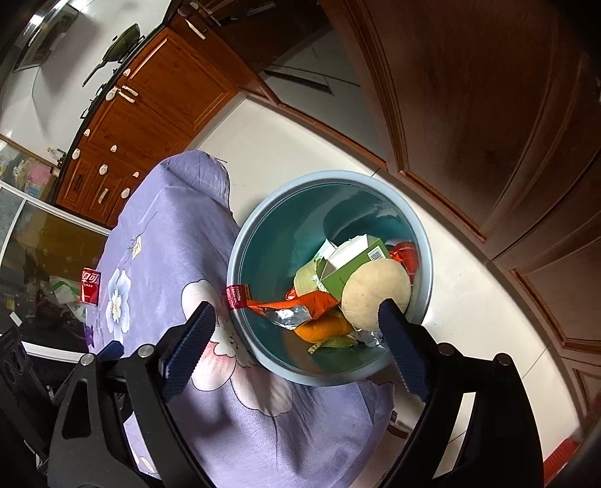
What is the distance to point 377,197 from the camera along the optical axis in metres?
0.236

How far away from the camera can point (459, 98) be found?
0.186 meters

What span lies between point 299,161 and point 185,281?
739 millimetres

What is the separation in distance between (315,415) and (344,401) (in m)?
0.042

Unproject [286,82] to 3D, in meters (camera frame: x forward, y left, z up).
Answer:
(0.596, 0.035, 0.499)

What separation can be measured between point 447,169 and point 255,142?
36.25 inches

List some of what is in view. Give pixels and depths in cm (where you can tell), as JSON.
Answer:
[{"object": "green carton", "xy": [353, 258], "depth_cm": 29.5}, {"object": "orange snack wrapper", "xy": [300, 302], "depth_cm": 25.3}, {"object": "red can", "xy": [89, 290]}, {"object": "pale floor", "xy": [293, 149], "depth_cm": 90.5}, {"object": "teal trash bin", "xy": [259, 240], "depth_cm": 31.2}]

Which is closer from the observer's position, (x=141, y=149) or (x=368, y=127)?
(x=368, y=127)

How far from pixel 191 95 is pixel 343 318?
135.3cm

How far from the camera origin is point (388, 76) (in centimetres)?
26.1

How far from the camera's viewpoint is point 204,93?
3.472 ft

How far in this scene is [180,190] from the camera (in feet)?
1.172

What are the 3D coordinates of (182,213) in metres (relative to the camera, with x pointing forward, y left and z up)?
(0.315, 0.172, 0.043)

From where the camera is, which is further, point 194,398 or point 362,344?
point 362,344

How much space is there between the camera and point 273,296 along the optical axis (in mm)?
346

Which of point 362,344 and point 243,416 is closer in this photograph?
point 243,416

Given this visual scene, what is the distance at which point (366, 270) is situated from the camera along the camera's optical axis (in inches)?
11.02

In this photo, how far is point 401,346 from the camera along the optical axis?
8.1 cm
